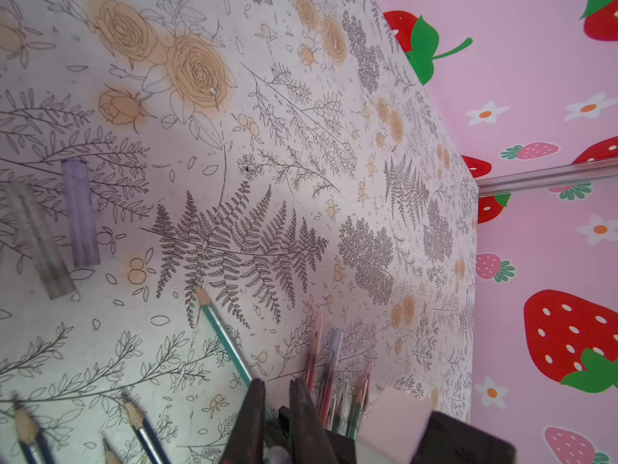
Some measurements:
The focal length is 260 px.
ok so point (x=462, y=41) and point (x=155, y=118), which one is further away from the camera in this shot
Point (x=462, y=41).

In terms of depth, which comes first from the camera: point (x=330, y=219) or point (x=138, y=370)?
Point (x=138, y=370), I think.

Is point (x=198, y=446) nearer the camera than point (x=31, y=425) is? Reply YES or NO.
NO

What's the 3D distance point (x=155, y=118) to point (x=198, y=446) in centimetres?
Just about 18.0 centimeters.

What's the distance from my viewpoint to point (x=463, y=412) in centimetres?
The depth is 54.2 centimeters.

